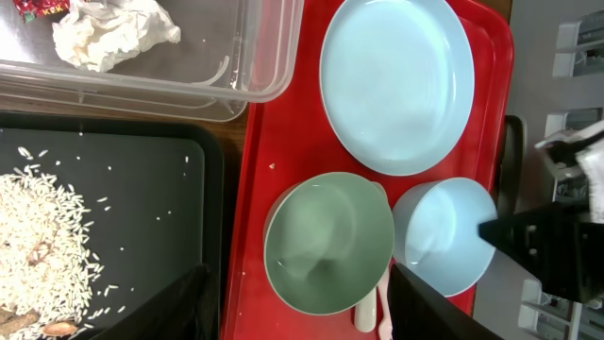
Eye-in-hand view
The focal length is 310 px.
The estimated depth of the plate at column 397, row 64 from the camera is 30.8 centimeters.
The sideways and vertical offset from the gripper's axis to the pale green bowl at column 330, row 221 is 2.8 centimeters right and 10.2 centimeters down.
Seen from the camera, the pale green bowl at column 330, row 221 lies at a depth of 29.6 centimeters.
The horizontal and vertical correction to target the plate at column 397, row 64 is 9.7 centimeters right and 3.3 centimeters up.
